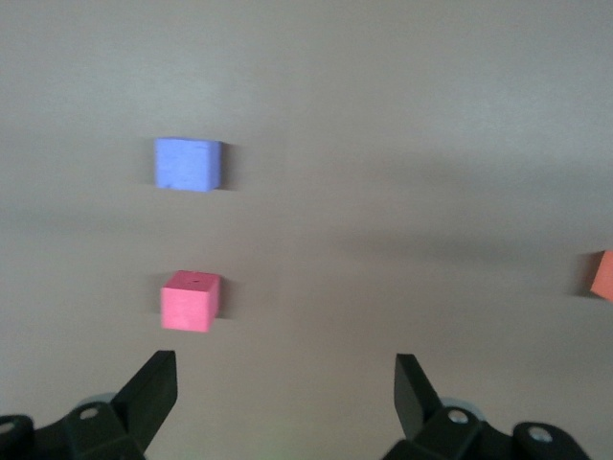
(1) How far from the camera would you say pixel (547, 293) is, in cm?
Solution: Roughly 54 centimeters
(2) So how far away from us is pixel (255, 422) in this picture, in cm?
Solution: Roughly 60 centimeters
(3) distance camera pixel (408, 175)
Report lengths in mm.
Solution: Roughly 493 millimeters
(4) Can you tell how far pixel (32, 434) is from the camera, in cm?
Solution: Roughly 10 centimeters
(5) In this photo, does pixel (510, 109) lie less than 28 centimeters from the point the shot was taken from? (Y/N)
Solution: N
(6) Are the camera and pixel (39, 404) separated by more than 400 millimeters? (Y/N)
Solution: Y
